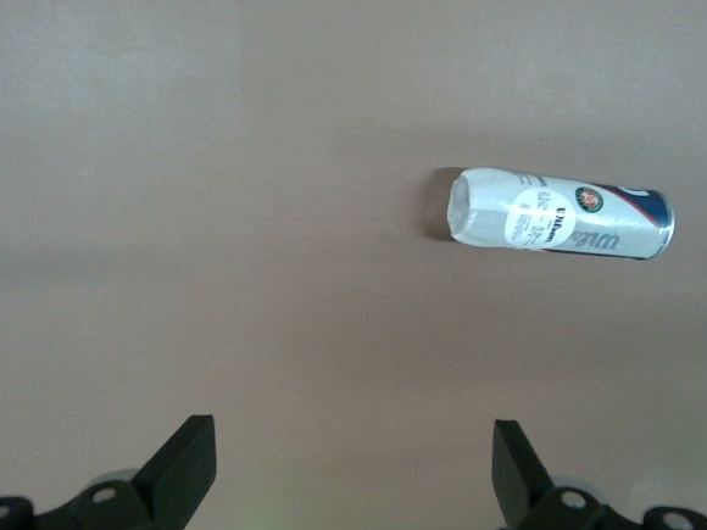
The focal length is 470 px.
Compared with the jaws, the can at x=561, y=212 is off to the right.
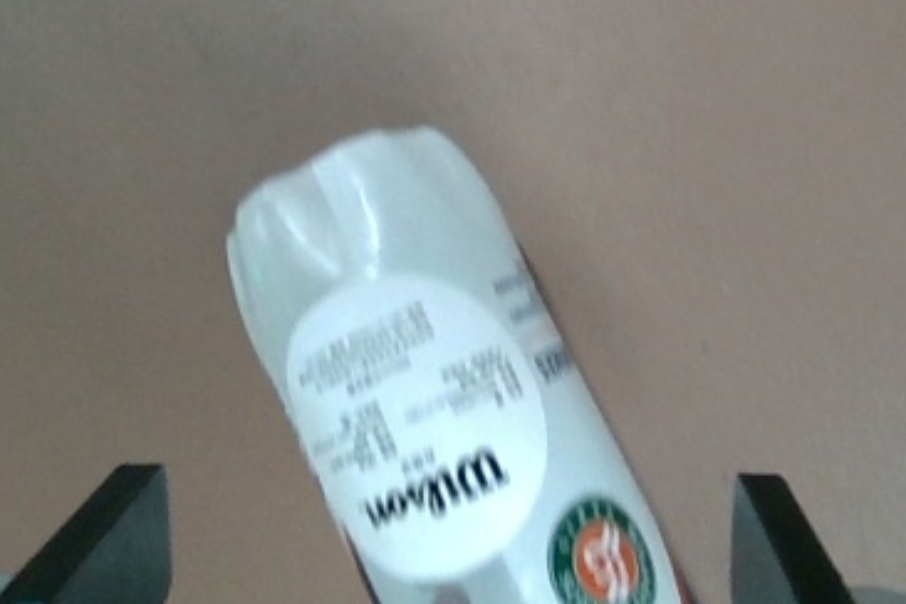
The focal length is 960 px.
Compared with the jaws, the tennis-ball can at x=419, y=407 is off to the left.
